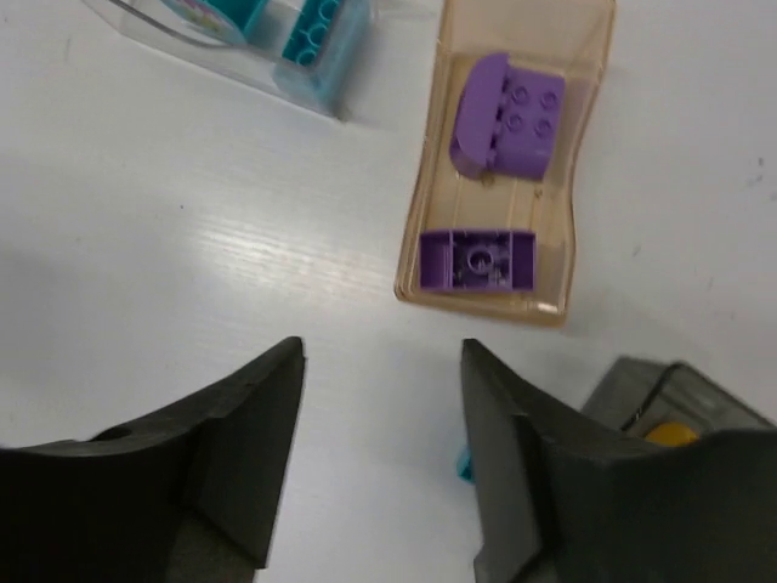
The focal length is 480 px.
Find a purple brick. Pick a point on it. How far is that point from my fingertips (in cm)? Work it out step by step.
Where the fingertips would meet: at (380, 349), depth ≈ 14.9 cm
Purple brick: at (508, 115), depth ≈ 25.9 cm
Forward = object depth − fingertip depth = 25.9 − 14.9 = 11.0 cm
Right of the fingertips ≈ 6.5 cm
Down from the fingertips ≈ -11.3 cm
Distance = √(forward² + right² + down²) = √(11.0² + 6.5² + (-11.3)²) = 17.1 cm
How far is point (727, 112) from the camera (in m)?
0.278
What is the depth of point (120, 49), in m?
0.298
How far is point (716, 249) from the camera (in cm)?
27.5
